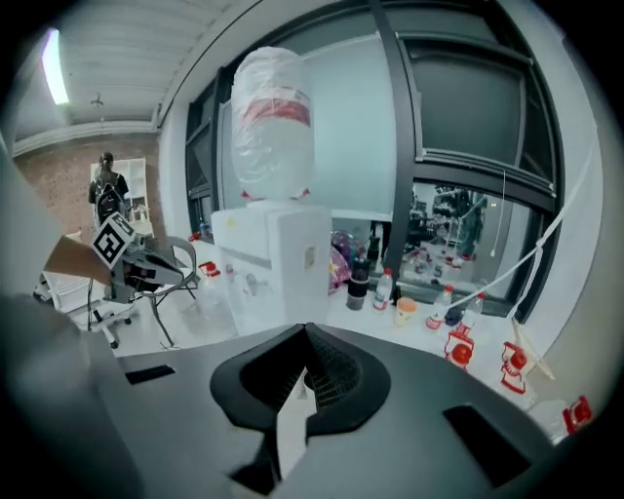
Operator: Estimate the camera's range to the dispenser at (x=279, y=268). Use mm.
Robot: 312
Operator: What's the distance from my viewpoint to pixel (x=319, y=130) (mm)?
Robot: 759
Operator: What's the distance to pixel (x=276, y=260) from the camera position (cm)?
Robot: 31
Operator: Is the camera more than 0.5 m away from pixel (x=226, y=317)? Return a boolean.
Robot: true
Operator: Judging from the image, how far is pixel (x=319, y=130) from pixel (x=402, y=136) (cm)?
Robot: 49
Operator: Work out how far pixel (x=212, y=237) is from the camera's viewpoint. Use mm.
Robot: 1790
